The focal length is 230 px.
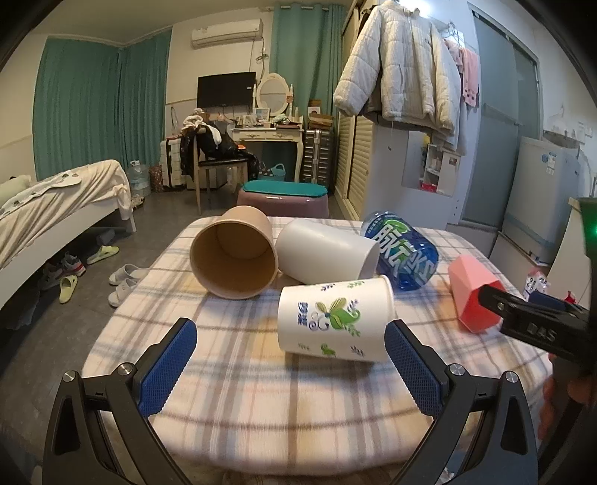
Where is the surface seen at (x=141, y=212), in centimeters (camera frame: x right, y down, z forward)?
(-144.2, -41.6, 186.7)

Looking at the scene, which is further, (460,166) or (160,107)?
(160,107)

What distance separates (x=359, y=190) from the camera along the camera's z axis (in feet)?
4.659

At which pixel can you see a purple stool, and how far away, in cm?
(283, 196), 73.4 cm

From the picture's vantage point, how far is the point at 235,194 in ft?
7.451

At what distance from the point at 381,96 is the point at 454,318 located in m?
0.975

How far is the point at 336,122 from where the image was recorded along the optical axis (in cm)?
218.4

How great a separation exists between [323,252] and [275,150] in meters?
2.376

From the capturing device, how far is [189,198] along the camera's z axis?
2.190 metres

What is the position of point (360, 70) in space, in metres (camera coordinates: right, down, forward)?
(0.298, -0.786, 0.706)

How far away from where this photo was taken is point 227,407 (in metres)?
0.132

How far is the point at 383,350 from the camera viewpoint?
0.143 m

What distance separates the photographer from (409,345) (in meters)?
0.081

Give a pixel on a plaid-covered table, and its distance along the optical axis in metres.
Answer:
[261,391], 0.147 metres

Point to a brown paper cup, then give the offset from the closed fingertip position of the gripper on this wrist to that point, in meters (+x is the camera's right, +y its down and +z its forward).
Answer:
(233, 257), offset (-0.073, -0.031, 0.164)

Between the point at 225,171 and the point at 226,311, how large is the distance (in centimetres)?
252.0

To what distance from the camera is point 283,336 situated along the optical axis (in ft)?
0.521

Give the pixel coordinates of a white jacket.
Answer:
(399, 63)

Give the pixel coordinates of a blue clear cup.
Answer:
[405,250]

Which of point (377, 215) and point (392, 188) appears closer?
point (377, 215)

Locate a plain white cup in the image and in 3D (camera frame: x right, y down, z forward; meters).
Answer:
[324, 256], at (0.033, 0.001, 0.218)

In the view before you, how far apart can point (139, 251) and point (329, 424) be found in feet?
4.989

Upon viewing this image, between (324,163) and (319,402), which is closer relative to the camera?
(319,402)
